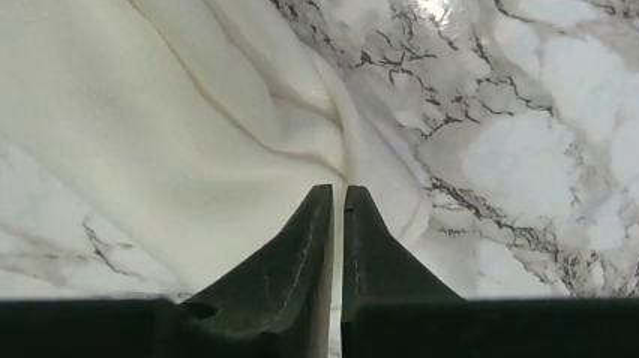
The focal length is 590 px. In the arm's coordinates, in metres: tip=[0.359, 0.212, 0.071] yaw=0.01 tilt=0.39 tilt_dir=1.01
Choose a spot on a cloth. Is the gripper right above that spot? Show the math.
Cloth: pixel (122, 47)
Going straight down, the gripper lands at: (317, 125)
Offset right in the picture ≈ -0.052 m
Offset up in the picture ≈ 0.029 m
Picture right, in the arm's axes = (cos(yaw), sin(yaw)) = (cos(0.01), sin(0.01)) = (1.000, 0.010)
Picture up, in the arm's axes = (-sin(yaw), cos(yaw)) = (-0.010, 1.000)
Move = offset right × picture right + offset up × picture up = -0.052 × (1.000, 0.010) + 0.029 × (-0.010, 1.000) = (-0.052, 0.028) m
Goal = tip + move = (0.359, 0.212) + (-0.052, 0.028) = (0.307, 0.240) m
Distance to move = √((-0.052)² + 0.028²) = 0.059 m
Lined up (within 0.02 m)? 0.059 ≥ 0.02, so no
